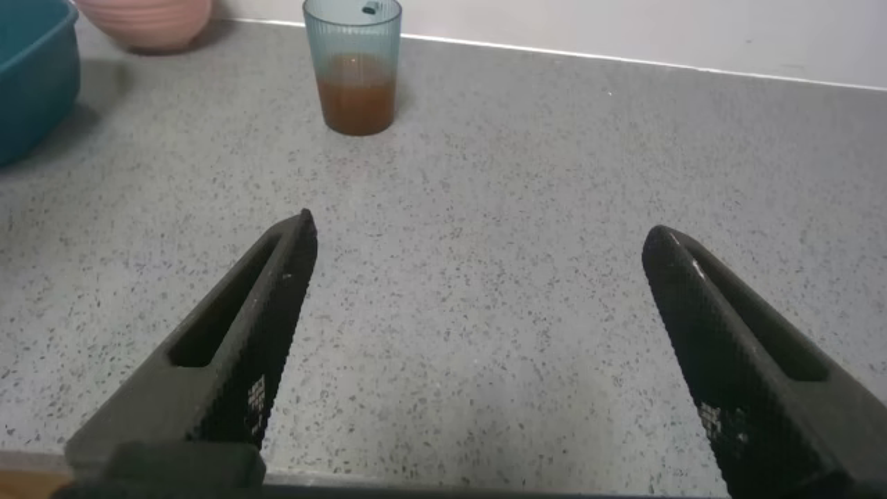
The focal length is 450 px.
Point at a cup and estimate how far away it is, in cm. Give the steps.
Pixel: (352, 63)
Endpoints: (313, 67), (397, 67)
Apparent size = 397 - 313 = 84 px
Actual size ≈ 7.3 cm
Depth = focal length · actual size / apparent size = 450 · 7.3 / 84 = 39.1 cm
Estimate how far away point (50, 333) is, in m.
0.27
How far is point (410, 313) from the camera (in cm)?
30.5
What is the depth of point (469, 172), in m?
0.41
